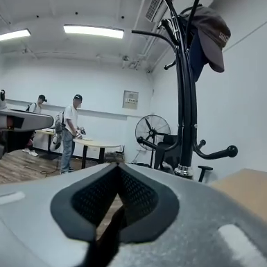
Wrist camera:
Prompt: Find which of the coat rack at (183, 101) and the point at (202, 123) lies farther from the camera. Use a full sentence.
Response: Depth comparison of the coat rack at (183, 101) and the point at (202, 123): the farther is the point at (202, 123).

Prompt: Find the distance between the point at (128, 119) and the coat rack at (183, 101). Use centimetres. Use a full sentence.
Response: The vector from the point at (128, 119) to the coat rack at (183, 101) has a length of 270.9cm.

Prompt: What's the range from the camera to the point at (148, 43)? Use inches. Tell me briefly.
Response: From the lens, the point at (148, 43) is about 73.2in away.

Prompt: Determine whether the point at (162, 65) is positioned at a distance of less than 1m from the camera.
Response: no

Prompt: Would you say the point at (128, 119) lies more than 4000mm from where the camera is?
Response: no

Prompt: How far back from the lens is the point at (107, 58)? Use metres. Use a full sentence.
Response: The range from the camera to the point at (107, 58) is 2.389m.

